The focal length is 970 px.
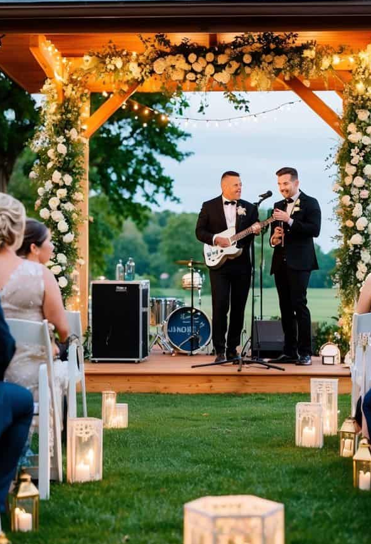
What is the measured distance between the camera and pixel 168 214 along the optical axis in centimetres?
6410

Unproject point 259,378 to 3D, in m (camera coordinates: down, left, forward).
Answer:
(1.05, -0.73, 9.60)

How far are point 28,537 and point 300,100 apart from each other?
27.0 ft

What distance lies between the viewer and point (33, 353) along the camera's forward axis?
5220 mm

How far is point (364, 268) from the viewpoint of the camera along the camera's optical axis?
33.5 feet

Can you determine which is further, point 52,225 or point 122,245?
point 122,245

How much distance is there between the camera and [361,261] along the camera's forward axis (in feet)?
33.7

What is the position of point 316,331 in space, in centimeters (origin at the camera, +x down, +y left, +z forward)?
(73, -161, 1199)

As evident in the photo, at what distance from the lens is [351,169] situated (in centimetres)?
1017

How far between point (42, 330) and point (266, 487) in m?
1.43

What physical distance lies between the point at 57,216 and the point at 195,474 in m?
5.39

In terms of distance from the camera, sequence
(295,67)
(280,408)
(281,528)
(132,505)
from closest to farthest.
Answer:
(281,528)
(132,505)
(280,408)
(295,67)

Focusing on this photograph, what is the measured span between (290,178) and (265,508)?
7362 mm

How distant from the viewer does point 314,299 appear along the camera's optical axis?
64662mm

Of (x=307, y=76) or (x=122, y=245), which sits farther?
(x=122, y=245)

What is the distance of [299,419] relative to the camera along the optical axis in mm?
6393

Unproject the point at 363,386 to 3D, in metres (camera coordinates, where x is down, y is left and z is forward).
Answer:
(0.67, -1.04, 5.66)

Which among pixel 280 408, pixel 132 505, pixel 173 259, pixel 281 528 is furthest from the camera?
pixel 173 259

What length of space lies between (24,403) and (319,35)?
7.13 meters

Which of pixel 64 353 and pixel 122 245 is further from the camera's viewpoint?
pixel 122 245

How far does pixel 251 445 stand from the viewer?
6581 mm

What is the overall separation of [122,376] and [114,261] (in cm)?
4299

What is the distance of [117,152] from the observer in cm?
2110
